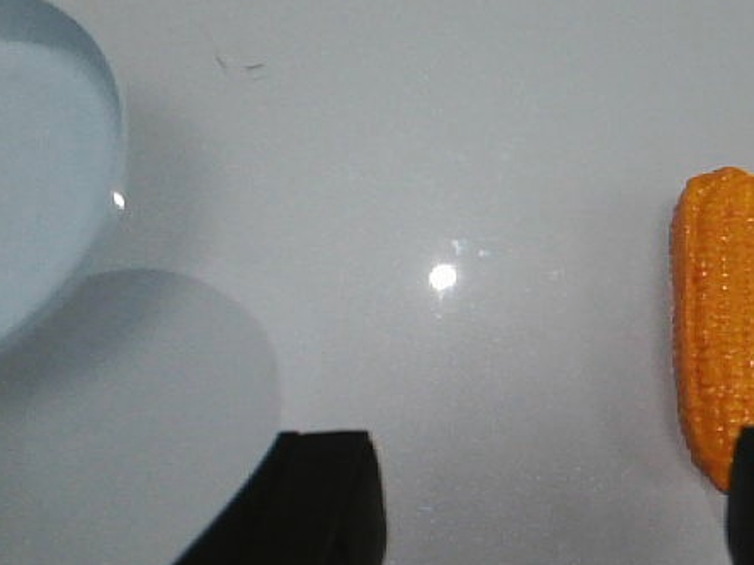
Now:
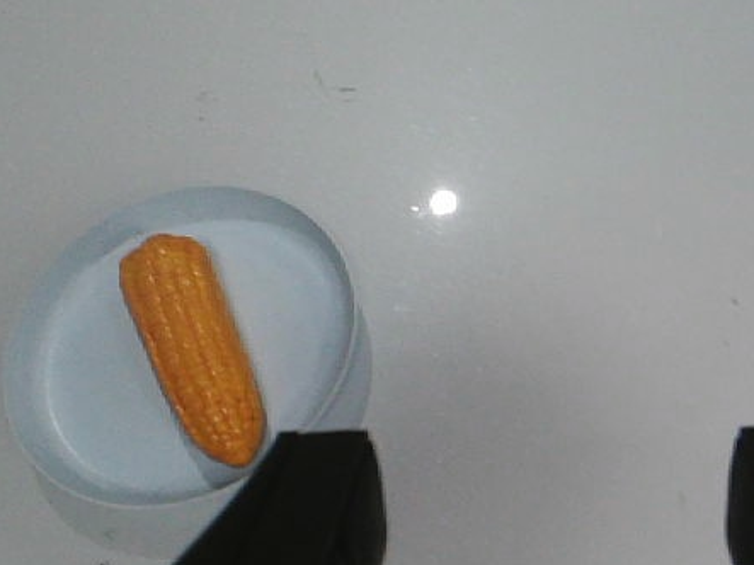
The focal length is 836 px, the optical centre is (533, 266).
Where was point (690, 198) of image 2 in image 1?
[655, 99]
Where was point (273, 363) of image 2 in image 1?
[203, 366]
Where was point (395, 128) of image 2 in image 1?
[315, 96]
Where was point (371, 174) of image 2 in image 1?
[294, 146]
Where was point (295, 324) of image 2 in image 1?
[224, 318]
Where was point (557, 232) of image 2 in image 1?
[511, 164]
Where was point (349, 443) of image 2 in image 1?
on the gripper
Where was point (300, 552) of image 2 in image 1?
on the gripper
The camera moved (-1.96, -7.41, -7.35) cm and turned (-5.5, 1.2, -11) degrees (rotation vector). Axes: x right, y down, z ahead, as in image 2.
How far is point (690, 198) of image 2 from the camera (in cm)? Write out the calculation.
Match in image 1: (655, 99)
Lens distortion: small
Without the rotation = (655, 99) rotated by (5.5, -1.2, 11) degrees = (678, 40)
Disparity in y = 40 − 198 = -158 px
Pixels from centre = 40 − 266 = -226 px
Depth = (focal length × move down − pixels from centre × move ahead) ÷ disparity = (836 × (-7.41) − (-226) × (-7.35)) ÷ (-158) = (-6194.76 − 1661.1) ÷ (-158) = -7855.86 ÷ (-158) = 49.7 cm
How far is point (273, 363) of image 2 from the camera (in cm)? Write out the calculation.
Match in image 1: (203, 366)
Lens distortion: small
Without the rotation = (203, 366) rotated by (5.5, -1.2, 11) degrees = (178, 220)
Disparity in y = 220 − 363 = -143 px
Pixels from centre = 220 − 266 = -46 px
Depth = (focal length × move down − pixels from centre × move ahead) ÷ disparity = (836 × (-7.41) − (-46) × (-7.35)) ÷ (-143) = (-6194.76 − 338.1) ÷ (-143) = -6532.86 ÷ (-143) = 45.7 cm
